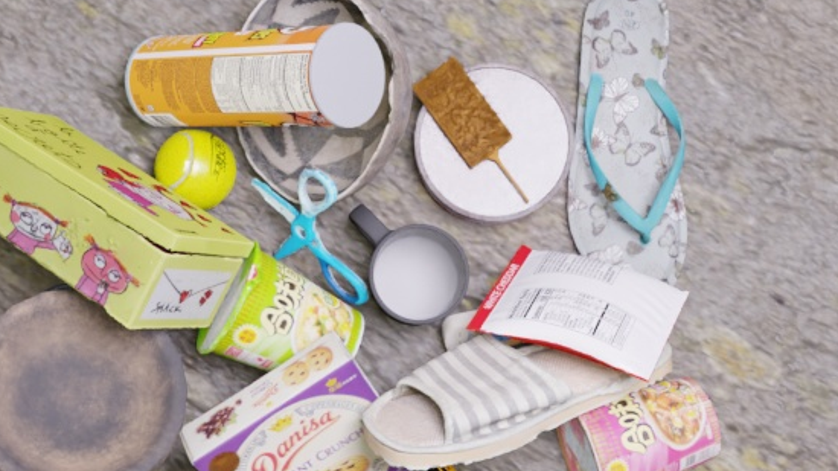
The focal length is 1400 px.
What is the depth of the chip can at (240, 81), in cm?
107.3
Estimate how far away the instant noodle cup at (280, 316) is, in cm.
111.4
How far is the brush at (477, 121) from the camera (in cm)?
112.1
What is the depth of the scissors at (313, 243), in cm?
111.0
